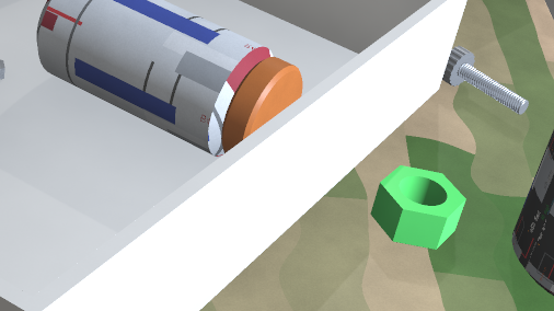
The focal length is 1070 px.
> The nut at column 413, row 216 to point column 85, row 206, how far (centimetres)? Just the number.
15.5
> The bolt at column 465, row 71 to point column 141, row 205, how far (centimetres)? Just the number.
24.9
> Point column 154, row 42 to point column 360, row 234, how far (centimetres)? Just the number.
13.8
> Point column 127, row 291 to point column 133, row 69, how far (centimetres)? Just the number.
17.3
> Depth estimate for the nut at column 413, row 216, please. Use centimetres. Just the number.
51.5
> Which has the lower depth value, point column 541, row 166 or the bolt at column 465, row 71?
point column 541, row 166
> Hey, which is nearer the camera, point column 154, row 42 or point column 127, row 291?
point column 127, row 291
